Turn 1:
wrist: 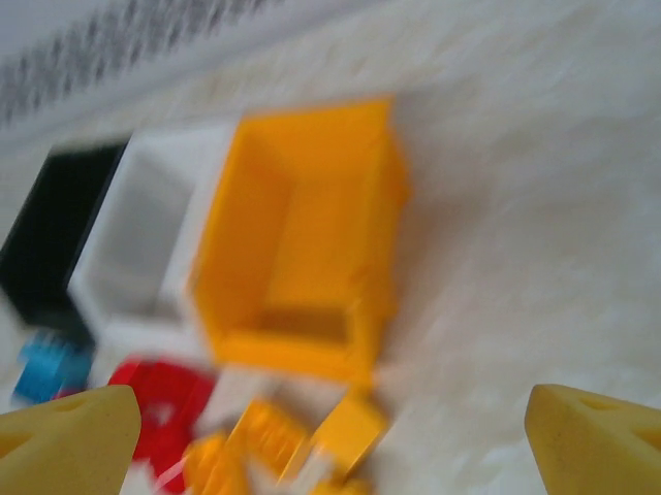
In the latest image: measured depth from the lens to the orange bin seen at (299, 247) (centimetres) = 33.5
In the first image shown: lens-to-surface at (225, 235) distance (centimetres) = 28.7
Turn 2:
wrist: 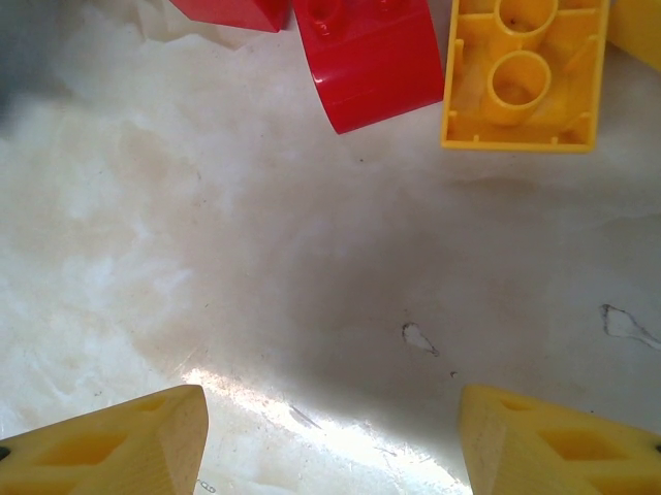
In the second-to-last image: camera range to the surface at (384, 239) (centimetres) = 26.9
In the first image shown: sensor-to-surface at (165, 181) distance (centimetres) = 38.6
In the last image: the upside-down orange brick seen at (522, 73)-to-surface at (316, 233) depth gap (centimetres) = 3.0
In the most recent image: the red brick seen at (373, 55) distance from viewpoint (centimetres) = 10.0
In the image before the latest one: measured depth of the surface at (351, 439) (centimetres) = 24.8
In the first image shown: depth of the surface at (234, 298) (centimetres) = 29.5
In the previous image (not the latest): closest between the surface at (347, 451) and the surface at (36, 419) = surface at (36, 419)
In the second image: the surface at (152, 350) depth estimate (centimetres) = 13.7
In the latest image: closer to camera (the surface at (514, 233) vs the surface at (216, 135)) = surface at (514, 233)
